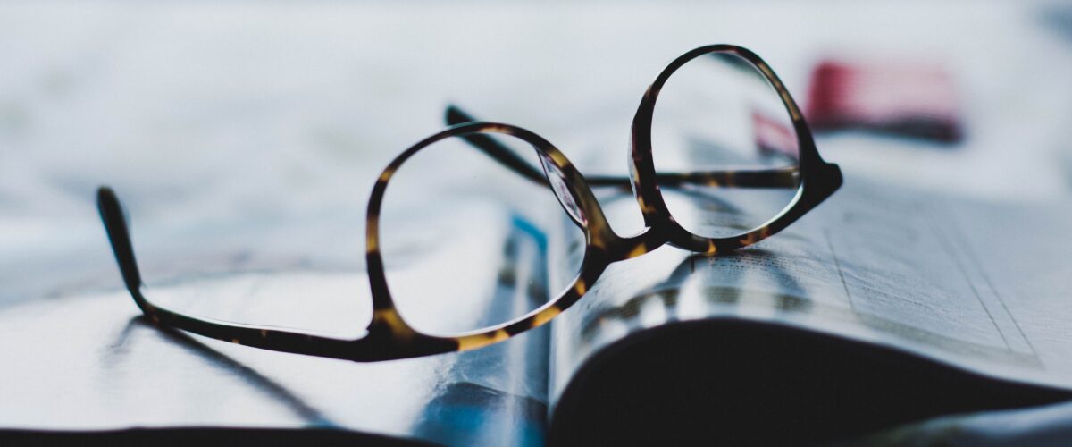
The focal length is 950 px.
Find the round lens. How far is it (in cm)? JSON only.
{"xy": [473, 236], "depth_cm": 24.6}
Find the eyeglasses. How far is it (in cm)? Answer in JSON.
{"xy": [665, 195], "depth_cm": 21.9}
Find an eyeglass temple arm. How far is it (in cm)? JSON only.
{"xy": [625, 181], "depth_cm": 24.7}
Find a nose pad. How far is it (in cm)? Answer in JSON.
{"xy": [563, 191], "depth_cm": 19.5}
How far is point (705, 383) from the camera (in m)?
0.163
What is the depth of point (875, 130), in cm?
36.6
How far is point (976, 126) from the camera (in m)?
0.364
